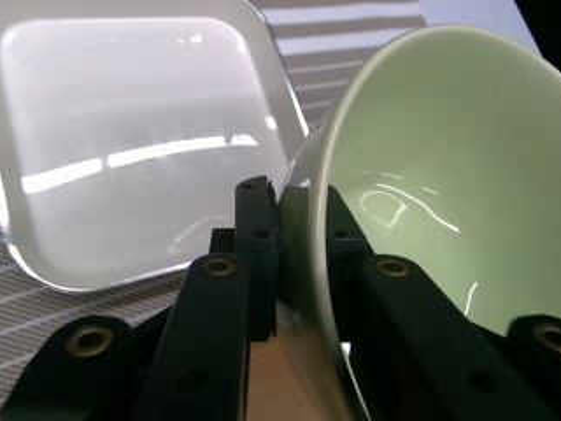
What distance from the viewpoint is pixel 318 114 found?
9.34 inches

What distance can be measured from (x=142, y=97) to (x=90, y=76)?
0.027 m

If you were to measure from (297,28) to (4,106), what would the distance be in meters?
0.175

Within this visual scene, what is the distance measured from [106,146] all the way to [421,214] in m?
0.147

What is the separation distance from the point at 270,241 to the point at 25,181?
14.2cm

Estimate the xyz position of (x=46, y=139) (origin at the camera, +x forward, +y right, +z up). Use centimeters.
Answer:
(17.1, -11.0, 3.3)

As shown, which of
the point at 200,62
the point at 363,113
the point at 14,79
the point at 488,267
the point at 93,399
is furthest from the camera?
the point at 200,62

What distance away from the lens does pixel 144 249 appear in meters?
0.177

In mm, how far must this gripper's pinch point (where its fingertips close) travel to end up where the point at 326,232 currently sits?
33

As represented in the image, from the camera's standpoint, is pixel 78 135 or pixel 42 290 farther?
pixel 78 135

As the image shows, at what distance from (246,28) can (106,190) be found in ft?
0.432

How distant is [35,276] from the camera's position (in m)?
0.150

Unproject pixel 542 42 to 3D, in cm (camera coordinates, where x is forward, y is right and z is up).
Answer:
(39.2, 26.0, 16.7)

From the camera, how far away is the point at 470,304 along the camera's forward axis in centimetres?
14.6

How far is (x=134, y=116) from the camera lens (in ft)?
0.628

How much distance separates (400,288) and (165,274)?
0.135 m

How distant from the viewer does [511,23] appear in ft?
1.218

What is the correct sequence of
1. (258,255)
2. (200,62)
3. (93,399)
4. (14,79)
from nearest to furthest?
1. (93,399)
2. (258,255)
3. (14,79)
4. (200,62)

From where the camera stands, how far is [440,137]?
0.136 metres

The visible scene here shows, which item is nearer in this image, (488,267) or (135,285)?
(488,267)

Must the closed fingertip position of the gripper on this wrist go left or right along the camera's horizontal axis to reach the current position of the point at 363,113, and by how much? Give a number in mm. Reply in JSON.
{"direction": "right", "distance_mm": 22}

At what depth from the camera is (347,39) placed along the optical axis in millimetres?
267

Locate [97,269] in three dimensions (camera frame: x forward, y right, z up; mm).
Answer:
(167, -83, -27)

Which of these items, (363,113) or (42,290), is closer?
(363,113)

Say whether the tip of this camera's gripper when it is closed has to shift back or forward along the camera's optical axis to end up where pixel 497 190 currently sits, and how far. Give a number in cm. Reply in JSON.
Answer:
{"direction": "forward", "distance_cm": 2.7}

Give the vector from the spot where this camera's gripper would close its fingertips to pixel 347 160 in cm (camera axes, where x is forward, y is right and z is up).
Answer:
(2.6, 2.1, 2.0)

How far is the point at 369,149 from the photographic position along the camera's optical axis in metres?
0.138
